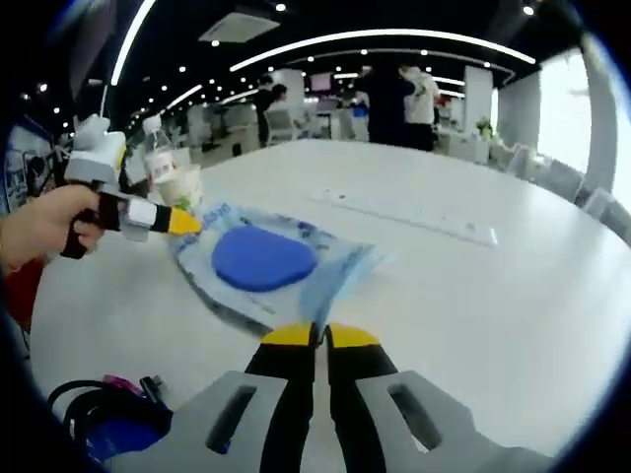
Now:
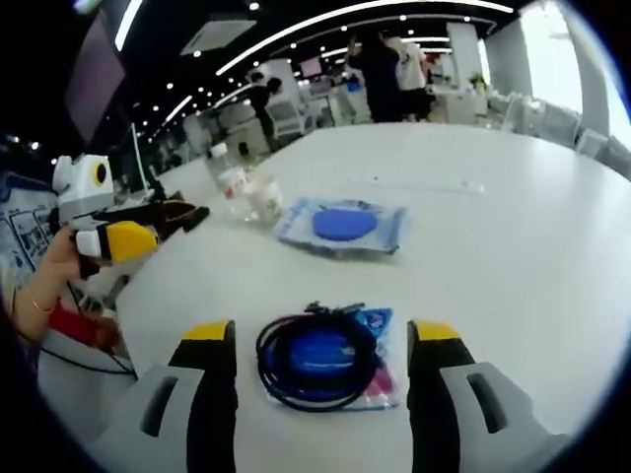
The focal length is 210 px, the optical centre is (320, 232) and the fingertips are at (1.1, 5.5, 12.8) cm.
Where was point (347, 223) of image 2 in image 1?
[263, 260]
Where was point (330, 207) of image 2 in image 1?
[256, 224]
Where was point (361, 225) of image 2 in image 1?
[284, 267]
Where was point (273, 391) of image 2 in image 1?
out of view
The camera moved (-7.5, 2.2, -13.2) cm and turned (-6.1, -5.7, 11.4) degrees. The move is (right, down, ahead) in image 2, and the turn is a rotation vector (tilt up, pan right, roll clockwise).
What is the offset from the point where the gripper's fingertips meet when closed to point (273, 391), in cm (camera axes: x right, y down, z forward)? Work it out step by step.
Same point in image 1: out of view, so can't triangulate
Estimated depth ≈ 14.8 cm
Right of the camera ≈ -4.3 cm
Down from the camera ≈ 14.7 cm
Offset = (right, down, depth) − fingertips = (-4.3, 14.7, 14.8) − (1.1, 5.5, 12.8) = (-5.4, 9.2, 2.0) cm
Between the fingers? no
